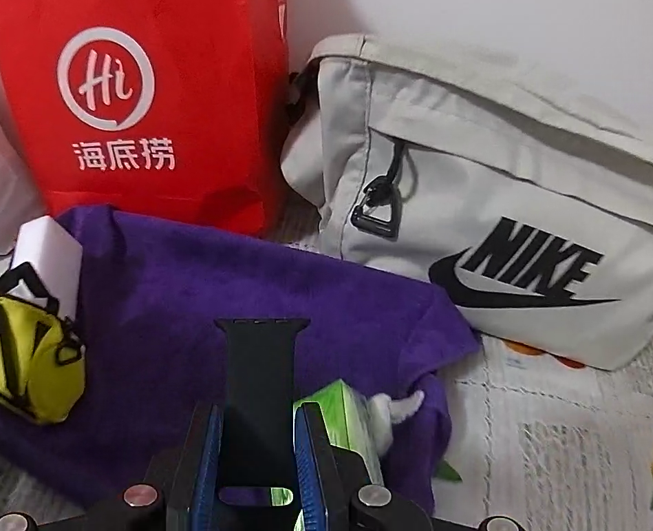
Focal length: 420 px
Distance of point column 228, row 65 from the lens (m)? Round it. Digits only.
0.26
Any yellow pouch in view? (Y/N)
Y
Point to a green box. It may not be in the frame, in which case answer "skip".
column 341, row 410
Give the pixel coordinates of a black watch strap. It may not be in the frame, in which case answer "skip".
column 259, row 383
Give the depth of the white block at column 45, row 259 relative to the camera. I need it in m. Round it. Digits only. It may not be in the frame, in which case answer "skip".
0.24
